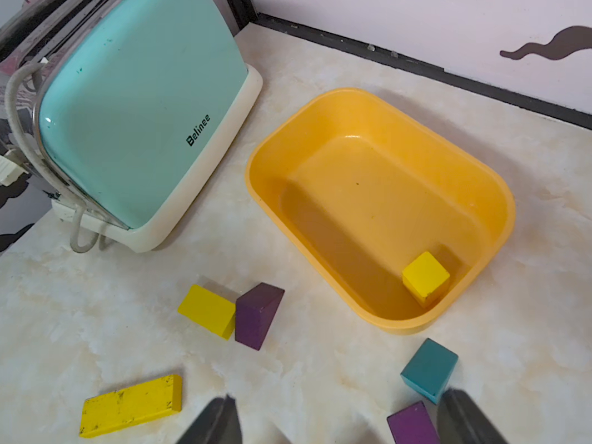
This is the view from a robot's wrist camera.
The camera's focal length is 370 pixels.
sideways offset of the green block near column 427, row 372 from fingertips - 7 cm right
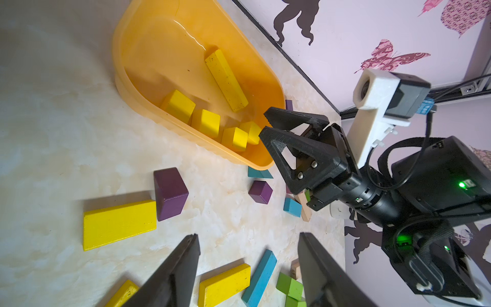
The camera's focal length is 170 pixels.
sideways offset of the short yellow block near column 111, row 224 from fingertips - 13 cm left
